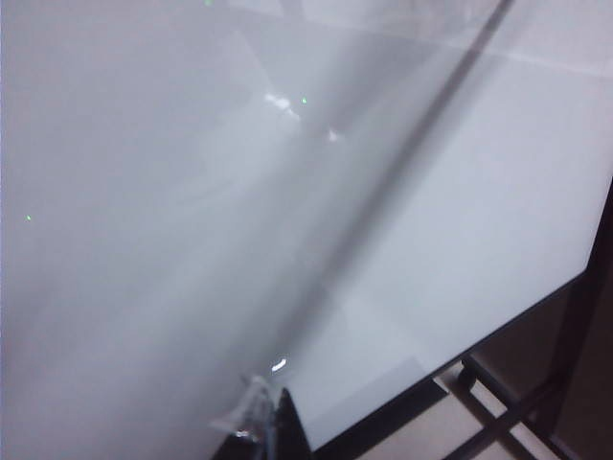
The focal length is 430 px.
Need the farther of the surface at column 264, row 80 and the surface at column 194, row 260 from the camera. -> surface at column 194, row 260
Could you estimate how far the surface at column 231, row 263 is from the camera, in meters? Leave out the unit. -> 0.327
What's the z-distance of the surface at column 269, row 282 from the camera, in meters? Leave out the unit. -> 0.358
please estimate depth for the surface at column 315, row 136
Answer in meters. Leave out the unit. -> 0.309
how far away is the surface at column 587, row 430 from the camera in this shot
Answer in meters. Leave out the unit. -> 1.027
